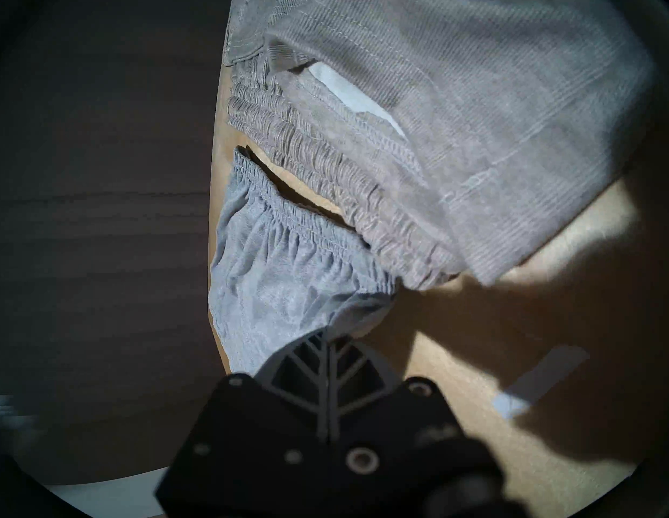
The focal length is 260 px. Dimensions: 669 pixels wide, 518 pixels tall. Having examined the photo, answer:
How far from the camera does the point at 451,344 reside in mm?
113

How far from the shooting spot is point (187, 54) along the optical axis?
0.668 meters

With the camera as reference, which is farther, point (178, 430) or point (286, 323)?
point (178, 430)

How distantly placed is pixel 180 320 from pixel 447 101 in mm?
1541

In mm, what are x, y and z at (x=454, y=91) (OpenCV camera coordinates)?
(38, -53, 76)

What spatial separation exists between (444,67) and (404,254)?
66 millimetres

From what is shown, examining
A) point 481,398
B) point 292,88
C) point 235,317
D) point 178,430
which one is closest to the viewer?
point 481,398

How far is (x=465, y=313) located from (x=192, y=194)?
1071 mm

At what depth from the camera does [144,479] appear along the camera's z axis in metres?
0.898

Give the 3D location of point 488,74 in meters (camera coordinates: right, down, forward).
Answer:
(0.045, -0.053, 0.066)

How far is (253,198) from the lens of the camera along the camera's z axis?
264 millimetres

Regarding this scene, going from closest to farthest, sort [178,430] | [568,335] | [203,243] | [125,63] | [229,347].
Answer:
[568,335], [229,347], [125,63], [203,243], [178,430]

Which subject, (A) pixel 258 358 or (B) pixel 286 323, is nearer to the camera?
(B) pixel 286 323

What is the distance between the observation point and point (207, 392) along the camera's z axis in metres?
1.910

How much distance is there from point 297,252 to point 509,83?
6.20 inches

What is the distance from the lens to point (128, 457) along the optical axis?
141.7 centimetres

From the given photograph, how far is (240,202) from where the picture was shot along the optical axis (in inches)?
11.80

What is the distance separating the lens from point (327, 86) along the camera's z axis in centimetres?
12.2

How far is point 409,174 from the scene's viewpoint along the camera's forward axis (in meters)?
0.099

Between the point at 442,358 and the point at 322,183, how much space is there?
0.111 m

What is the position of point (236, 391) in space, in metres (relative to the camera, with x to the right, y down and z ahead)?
(-0.028, 0.037, 0.070)

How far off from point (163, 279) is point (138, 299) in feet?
0.512

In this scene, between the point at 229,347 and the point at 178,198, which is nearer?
the point at 229,347
